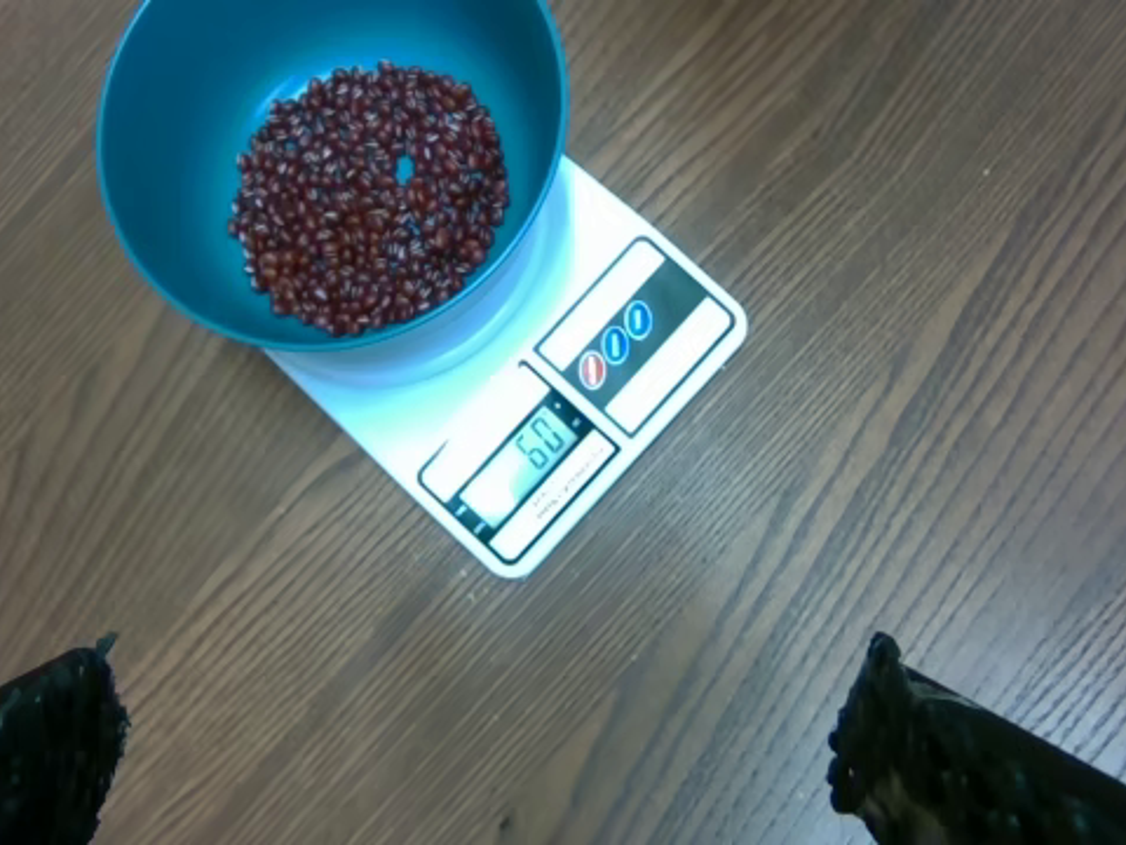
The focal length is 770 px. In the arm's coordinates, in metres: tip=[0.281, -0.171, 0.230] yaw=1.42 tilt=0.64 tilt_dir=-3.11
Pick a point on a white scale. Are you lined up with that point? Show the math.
White scale: at (507, 402)
Where the gripper would land if lowered straight down: (563, 597)
Error right in the image ≈ -0.021 m
Error up in the image ≈ 0.081 m
Image right, in the arm's axes = (cos(yaw), sin(yaw)) = (cos(1.42), sin(1.42)) = (0.150, 0.989)
Image up, in the arm's axes = (-sin(yaw), cos(yaw)) = (-0.989, 0.150)
Move = error right × image right + error up × image up = -0.021 × (0.150, 0.989) + 0.081 × (-0.989, 0.150) = (-0.083, -0.009) m
Goal = tip + move = (0.281, -0.171) + (-0.083, -0.009) = (0.198, -0.180) m
Distance to move = √((-0.083)² + (-0.009)²) = 0.083 m
Lined up (within 0.02 m)? 0.083 ≥ 0.02, so no
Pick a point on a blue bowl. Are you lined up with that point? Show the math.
Blue bowl: at (216, 57)
Where the gripper would land if lowered straight down: (563, 597)
Error right in the image ≈ -0.133 m
Error up in the image ≈ 0.212 m
Image right, in the arm's axes = (cos(yaw), sin(yaw)) = (cos(1.42), sin(1.42)) = (0.150, 0.989)
Image up, in the arm's axes = (-sin(yaw), cos(yaw)) = (-0.989, 0.150)
Move = error right × image right + error up × image up = -0.133 × (0.150, 0.989) + 0.212 × (-0.989, 0.150) = (-0.230, -0.100) m
Goal = tip + move = (0.281, -0.171) + (-0.230, -0.100) = (0.051, -0.271) m
Distance to move = √((-0.230)² + (-0.100)²) = 0.251 m
Lined up (within 0.02 m)? 0.251 ≥ 0.02, so no
